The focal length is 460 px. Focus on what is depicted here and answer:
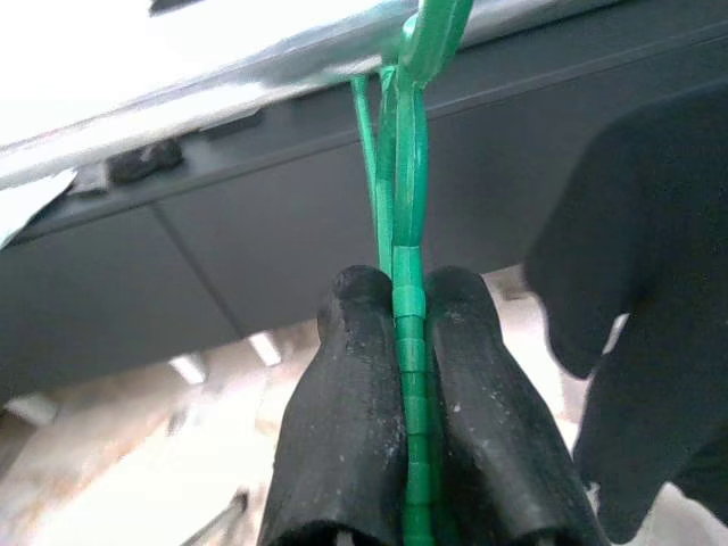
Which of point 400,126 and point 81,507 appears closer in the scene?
point 400,126

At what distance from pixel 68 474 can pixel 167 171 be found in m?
0.771

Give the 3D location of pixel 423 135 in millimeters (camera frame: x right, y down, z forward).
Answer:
(11, -26, 87)

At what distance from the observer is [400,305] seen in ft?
0.273

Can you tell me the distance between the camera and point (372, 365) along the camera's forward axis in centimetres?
6.5

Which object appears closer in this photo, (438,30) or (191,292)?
(438,30)

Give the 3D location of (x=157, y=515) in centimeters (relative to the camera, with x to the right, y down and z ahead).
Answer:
(-39.6, 47.1, 87.5)

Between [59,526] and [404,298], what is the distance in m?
1.145

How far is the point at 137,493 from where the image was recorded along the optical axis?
0.919 metres

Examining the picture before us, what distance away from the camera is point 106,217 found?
0.629 m

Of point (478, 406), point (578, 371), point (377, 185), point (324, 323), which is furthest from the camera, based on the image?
point (578, 371)

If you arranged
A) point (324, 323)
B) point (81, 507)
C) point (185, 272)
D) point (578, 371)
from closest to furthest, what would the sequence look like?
point (324, 323), point (578, 371), point (185, 272), point (81, 507)

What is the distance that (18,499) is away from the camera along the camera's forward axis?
38.30 inches

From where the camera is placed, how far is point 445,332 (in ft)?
0.238

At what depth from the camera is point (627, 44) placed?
56.5cm

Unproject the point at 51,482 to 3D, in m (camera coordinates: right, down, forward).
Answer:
(-0.672, 0.457, 0.981)

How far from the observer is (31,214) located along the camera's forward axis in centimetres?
63.6

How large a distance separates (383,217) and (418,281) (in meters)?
0.027

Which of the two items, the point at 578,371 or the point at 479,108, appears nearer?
the point at 578,371

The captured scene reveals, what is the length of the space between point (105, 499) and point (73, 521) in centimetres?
6.7

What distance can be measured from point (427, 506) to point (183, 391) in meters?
1.113

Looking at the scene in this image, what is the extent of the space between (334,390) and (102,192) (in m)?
0.688

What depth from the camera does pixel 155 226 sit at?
0.653m
